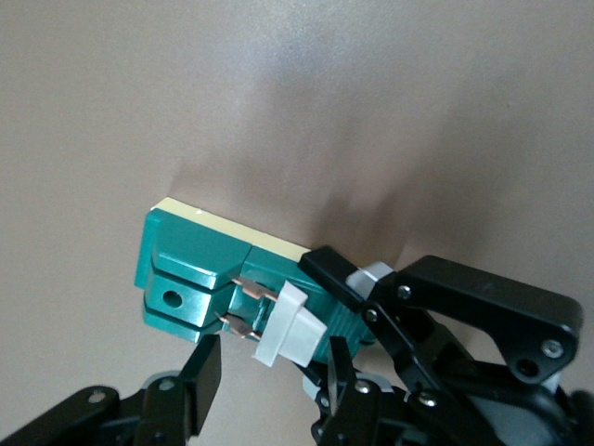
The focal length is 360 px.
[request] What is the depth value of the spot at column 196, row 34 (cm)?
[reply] It's roughly 15.6 cm from the lens.
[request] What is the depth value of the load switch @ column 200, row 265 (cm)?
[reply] It's roughly 15.0 cm from the lens.
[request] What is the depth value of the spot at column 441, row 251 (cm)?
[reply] It's roughly 17.9 cm from the lens.
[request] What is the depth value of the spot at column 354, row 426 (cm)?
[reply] It's roughly 9.1 cm from the lens.
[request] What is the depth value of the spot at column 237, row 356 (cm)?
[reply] It's roughly 21.8 cm from the lens.
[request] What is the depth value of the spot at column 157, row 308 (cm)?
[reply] It's roughly 15.7 cm from the lens.
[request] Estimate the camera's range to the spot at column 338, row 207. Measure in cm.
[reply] About 17.7 cm.
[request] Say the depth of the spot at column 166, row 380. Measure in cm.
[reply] Somewhere near 11.8 cm.
